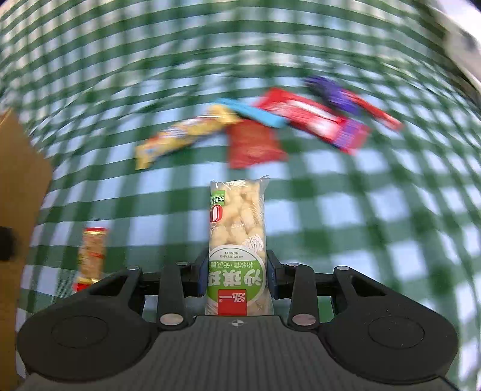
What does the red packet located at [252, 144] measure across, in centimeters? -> Close to 5.5 centimeters.
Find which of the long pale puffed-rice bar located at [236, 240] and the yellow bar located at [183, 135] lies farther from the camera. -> The yellow bar, it's more distant.
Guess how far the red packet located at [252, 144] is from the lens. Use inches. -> Close to 9.3 inches.
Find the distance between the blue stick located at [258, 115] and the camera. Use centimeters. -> 26.0 centimeters, roughly.
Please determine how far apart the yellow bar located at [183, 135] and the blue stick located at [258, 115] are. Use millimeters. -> Straight line: 93 millimeters.
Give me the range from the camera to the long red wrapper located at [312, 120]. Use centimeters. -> Estimated at 24.9 centimeters.
